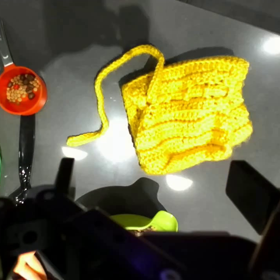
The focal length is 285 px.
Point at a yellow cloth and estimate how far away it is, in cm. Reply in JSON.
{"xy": [190, 117], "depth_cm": 37.6}
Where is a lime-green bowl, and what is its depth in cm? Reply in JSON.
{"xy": [165, 222], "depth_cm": 43.5}
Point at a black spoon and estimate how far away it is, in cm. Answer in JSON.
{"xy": [27, 151], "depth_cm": 43.0}
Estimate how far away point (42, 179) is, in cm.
44.3
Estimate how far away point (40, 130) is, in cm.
42.4
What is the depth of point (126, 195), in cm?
45.4
